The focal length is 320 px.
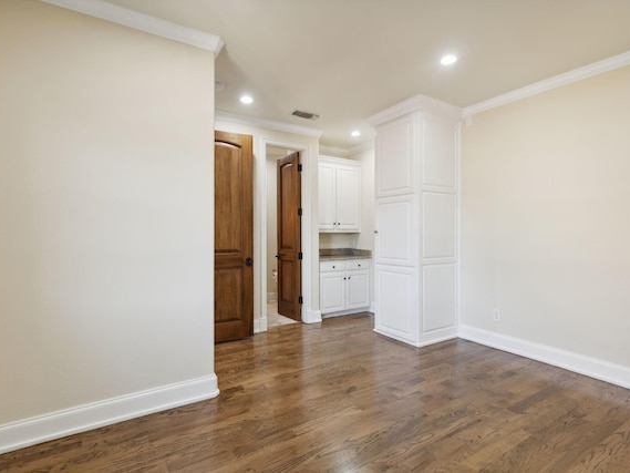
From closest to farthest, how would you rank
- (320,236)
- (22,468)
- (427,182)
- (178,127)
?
(22,468) < (178,127) < (427,182) < (320,236)

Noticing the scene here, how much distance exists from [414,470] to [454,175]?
126 inches

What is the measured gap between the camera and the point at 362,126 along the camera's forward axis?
4.47 metres

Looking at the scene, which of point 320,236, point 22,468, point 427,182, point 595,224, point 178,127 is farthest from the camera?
point 320,236

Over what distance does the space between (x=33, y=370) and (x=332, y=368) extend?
86.6 inches

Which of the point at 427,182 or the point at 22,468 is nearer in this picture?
the point at 22,468

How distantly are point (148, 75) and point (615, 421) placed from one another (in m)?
3.96

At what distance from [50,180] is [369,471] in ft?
8.11

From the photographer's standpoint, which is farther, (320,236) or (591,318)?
(320,236)

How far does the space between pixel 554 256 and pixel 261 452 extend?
310 cm

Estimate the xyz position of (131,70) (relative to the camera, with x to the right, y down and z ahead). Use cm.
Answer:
(-126, -113, 214)

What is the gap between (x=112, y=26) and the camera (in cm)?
208

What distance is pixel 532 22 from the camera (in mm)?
2234

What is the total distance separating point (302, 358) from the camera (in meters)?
3.21

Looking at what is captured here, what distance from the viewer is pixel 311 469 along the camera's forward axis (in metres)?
1.67

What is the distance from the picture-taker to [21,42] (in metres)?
1.82

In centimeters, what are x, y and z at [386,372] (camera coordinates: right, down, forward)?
(65, 123, 289)

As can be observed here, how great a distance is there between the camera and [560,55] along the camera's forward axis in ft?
8.75

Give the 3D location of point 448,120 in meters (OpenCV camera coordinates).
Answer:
(1.59, -1.39, 3.82)

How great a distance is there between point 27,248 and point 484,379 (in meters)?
3.50

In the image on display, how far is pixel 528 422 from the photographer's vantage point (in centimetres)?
214

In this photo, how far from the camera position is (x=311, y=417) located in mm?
2160

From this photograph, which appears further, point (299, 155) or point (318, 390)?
point (299, 155)
